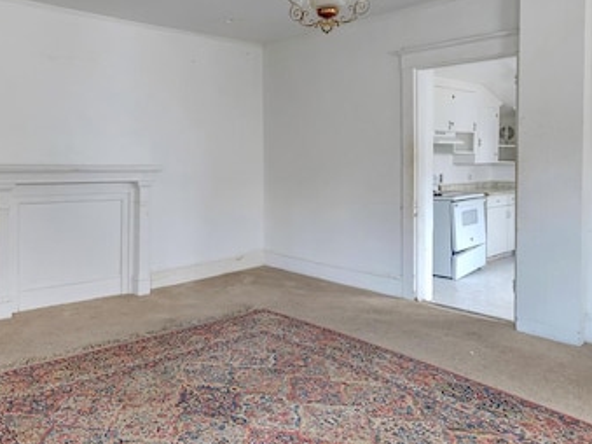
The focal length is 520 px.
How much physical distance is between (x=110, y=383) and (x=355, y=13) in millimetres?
2314

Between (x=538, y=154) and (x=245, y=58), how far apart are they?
3174mm

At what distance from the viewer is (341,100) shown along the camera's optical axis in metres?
5.11

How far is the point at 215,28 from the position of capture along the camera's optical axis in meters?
4.96

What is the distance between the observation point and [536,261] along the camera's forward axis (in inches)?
154

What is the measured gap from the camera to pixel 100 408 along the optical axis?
2.56 meters

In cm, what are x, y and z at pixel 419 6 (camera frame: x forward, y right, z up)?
(440, 103, 183)

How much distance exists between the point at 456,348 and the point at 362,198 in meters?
1.81

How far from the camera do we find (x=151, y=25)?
4.69 metres

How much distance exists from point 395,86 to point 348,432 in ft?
10.3

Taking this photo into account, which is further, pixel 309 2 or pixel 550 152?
pixel 550 152

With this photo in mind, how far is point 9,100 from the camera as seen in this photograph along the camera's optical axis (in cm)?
386

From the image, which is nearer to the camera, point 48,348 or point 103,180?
point 48,348

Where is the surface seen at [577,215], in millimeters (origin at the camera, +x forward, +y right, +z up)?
(3727, 1837, 63)

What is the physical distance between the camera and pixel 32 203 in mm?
4036

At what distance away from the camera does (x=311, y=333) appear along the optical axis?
3.80 meters

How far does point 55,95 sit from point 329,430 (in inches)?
134

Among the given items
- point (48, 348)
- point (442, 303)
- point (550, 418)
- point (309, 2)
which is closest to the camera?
point (309, 2)

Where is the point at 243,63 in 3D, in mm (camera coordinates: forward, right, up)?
(5624, -599, 1771)

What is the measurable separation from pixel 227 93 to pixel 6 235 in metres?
2.71

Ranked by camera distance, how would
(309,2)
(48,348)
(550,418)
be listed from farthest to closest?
1. (48,348)
2. (550,418)
3. (309,2)

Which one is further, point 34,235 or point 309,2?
point 34,235

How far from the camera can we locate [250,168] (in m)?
5.84
